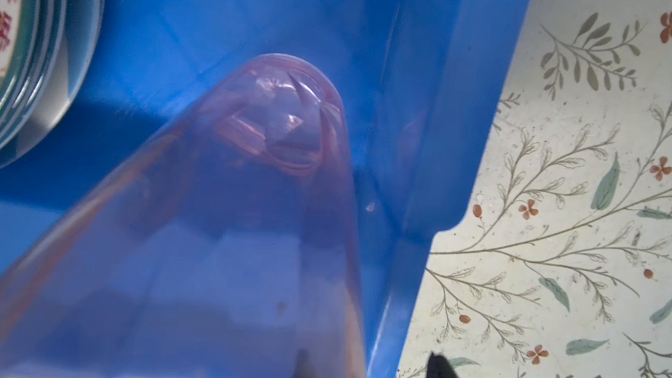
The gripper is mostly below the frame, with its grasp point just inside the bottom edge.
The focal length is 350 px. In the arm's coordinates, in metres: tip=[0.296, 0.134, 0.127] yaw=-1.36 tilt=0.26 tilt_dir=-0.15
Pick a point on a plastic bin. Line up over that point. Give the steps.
Plastic bin: at (225, 20)
Spot straight below the gripper: (365, 330)
Gap right in the picture ≈ -0.061 m
Gap up in the picture ≈ 0.103 m
Picture right, in the arm's axes = (cos(yaw), sin(yaw)) = (cos(-1.36), sin(-1.36)) = (0.209, -0.978)
Picture up, in the arm's axes = (-sin(yaw), cos(yaw)) = (0.978, 0.209)
Move = gap right × picture right + gap up × picture up = -0.061 × (0.209, -0.978) + 0.103 × (0.978, 0.209) = (0.088, 0.081) m
Goal = tip + move = (0.296, 0.134) + (0.088, 0.081) = (0.384, 0.215) m
Length of the move = √(0.088² + 0.081²) = 0.120 m
Lined up to begin with (within 0.02 m)? 0.120 ≥ 0.02, so no
